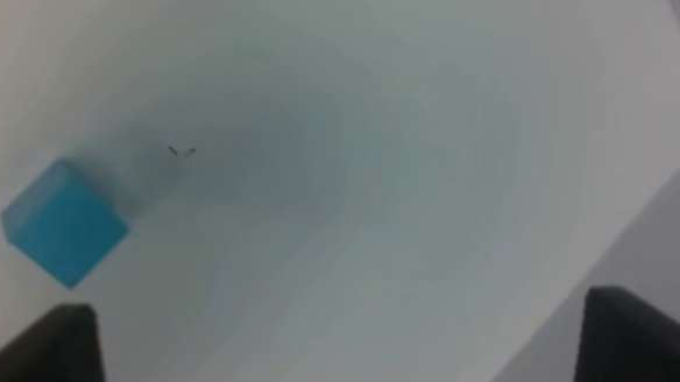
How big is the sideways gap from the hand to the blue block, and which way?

11.5 centimeters to the left

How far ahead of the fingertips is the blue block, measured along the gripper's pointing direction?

20.0 centimeters

